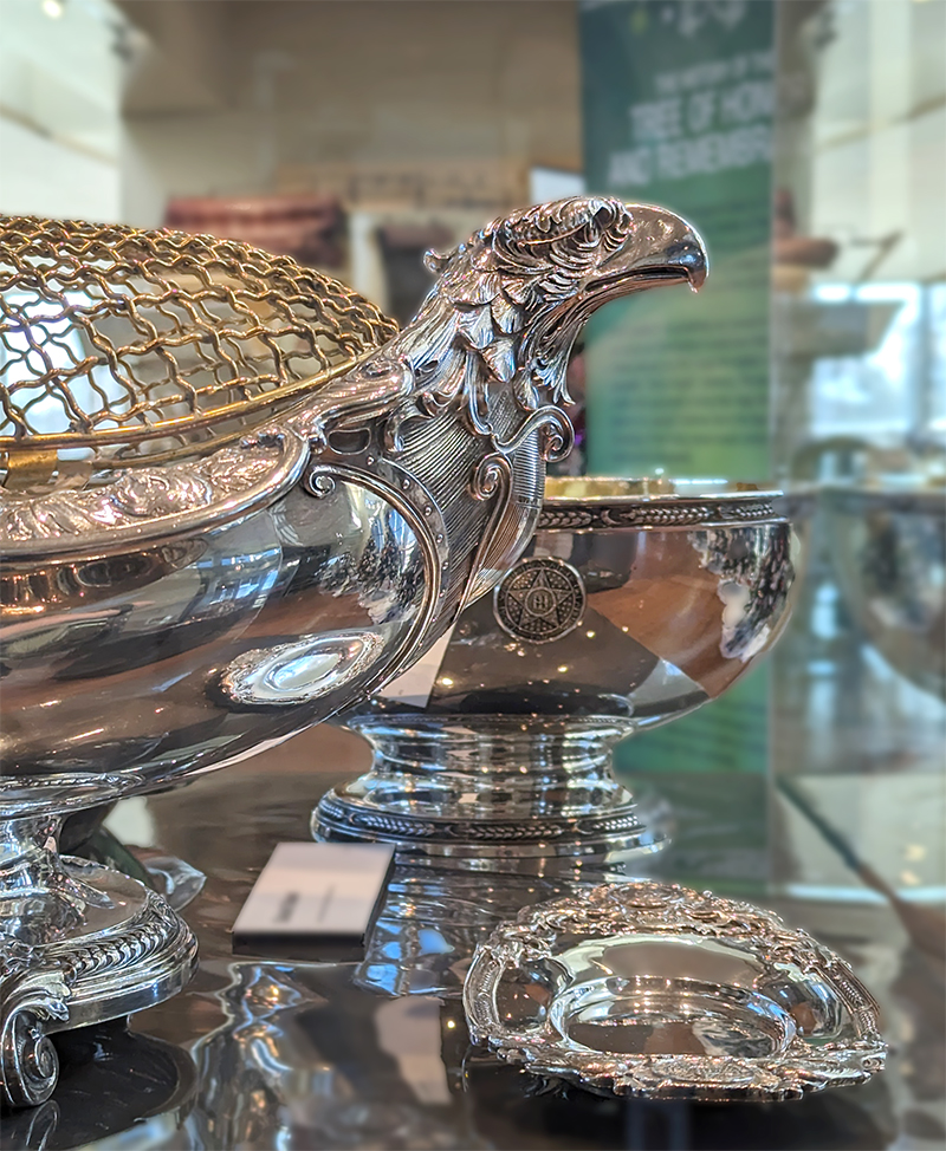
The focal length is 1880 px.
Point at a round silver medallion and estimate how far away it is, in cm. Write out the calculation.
Position in the image: (539, 599)
Edges: (496, 617), (583, 583)
Size in pixels = sqrt((583 - 496)^2 + (617 - 583)^2) = 93 px
True size ≈ 4.0 cm
Depth = focal length * true size / size in pixels = 1880 * 4.0 / 93 = 80.9 cm
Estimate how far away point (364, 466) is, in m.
0.637
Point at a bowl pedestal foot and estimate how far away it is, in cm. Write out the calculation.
Position in the image: (490, 795)
Edges: (326, 793), (634, 802)
Size in pixels = sqrt((634 - 326)^2 + (802 - 793)^2) = 308 px
True size ≈ 13.8 cm
Depth = focal length * true size / size in pixels = 1880 * 13.8 / 308 = 84.2 cm
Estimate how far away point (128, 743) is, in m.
0.623
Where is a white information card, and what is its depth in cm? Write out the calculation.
Position in the image: (316, 897)
Edges: (233, 929), (390, 869)
Size in pixels = sqrt((390 - 233)^2 + (929 - 869)^2) = 168 px
True size ≈ 6.7 cm
Depth = focal length * true size / size in pixels = 1880 * 6.7 / 168 = 75.0 cm
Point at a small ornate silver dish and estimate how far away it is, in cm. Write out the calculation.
Position in the image: (669, 997)
Edges: (471, 973), (875, 1026)
Size in pixels = sqrt((875 - 471)^2 + (1026 - 973)^2) = 407 px
True size ≈ 14.1 cm
Depth = focal length * true size / size in pixels = 1880 * 14.1 / 407 = 65.1 cm
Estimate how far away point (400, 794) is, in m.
0.852
